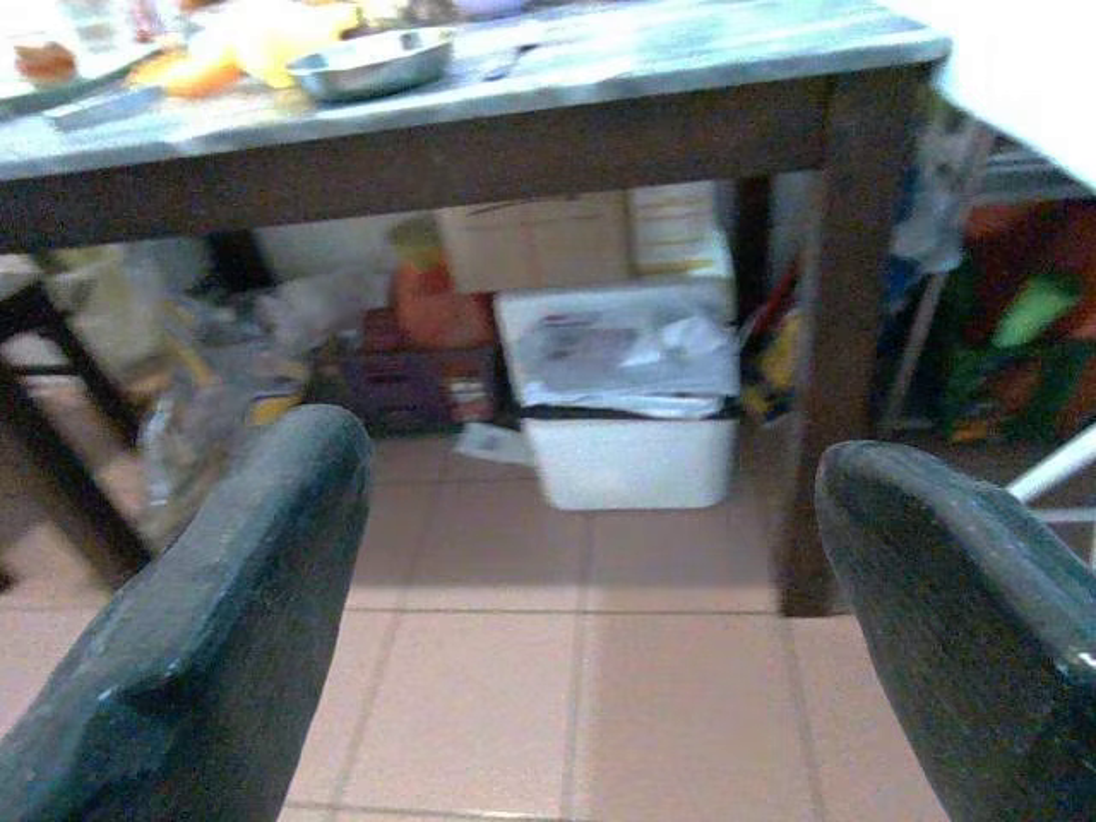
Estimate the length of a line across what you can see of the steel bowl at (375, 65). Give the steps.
True size ≈ 12.9 cm
Edge pixels: (296, 82), (450, 51)
Size in pixels = √((450 - 296)² + (82 - 51)²) = 157 px
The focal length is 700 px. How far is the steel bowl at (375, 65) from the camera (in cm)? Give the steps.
Distance = focal length × true size / size in pixels = 700 × 12.9 / 157 = 57.5 cm
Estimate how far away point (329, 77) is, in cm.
55.0
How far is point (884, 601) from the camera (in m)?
0.085
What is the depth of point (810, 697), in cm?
84.8
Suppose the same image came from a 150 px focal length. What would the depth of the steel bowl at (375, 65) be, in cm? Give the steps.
Distance = focal length × true size / size in pixels = 150 × 12.9 / 157 = 12.3 cm
